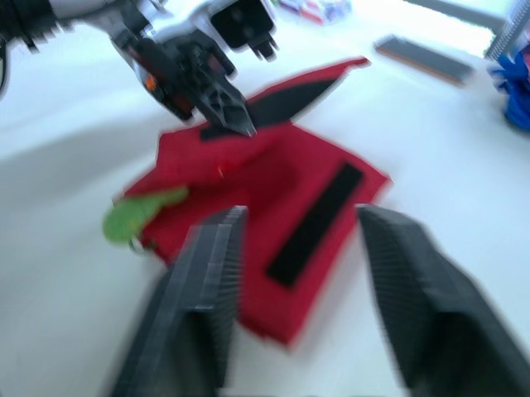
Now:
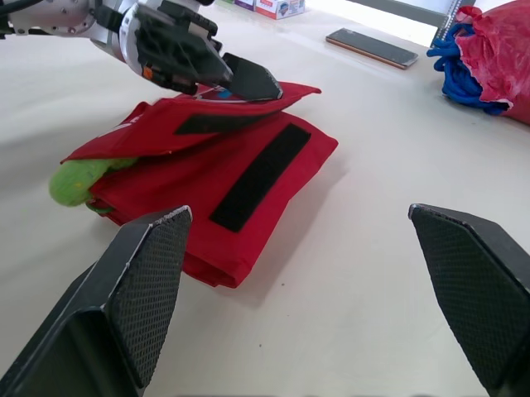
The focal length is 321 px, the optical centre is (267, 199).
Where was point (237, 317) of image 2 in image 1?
[285, 377]
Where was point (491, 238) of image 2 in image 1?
on the gripper
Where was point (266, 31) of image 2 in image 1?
[312, 38]
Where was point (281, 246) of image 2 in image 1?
[331, 295]
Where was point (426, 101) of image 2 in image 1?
[485, 125]
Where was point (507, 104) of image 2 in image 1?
out of view
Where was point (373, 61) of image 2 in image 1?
[427, 75]
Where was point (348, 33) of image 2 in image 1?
[400, 44]
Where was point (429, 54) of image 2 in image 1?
[493, 73]
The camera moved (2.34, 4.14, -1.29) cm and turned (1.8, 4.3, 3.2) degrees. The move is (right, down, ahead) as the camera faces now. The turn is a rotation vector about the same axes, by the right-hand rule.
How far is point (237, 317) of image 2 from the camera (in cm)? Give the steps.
Same point in image 1: (285, 377)
Lens distortion: small
Corrected for the turn = (285, 377) rotated by (-1.8, -4.3, -3.2) degrees = (271, 389)
Shift in y = 389 - 317 = 72 px
Pixels from centre = 389 - 199 = 190 px
Depth = (focal length · move down - pixels from centre · move ahead) / shift = (321 · 4.14 - 190 · (-1.29)) / 72 = (1328.94 - (-245.1)) / 72 = 1574.04 / 72 = 21.9 cm
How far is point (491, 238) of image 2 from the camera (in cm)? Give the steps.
Same point in image 1: it moves with the camera, so can't triangulate
Estimated depth ≈ 7.0 cm
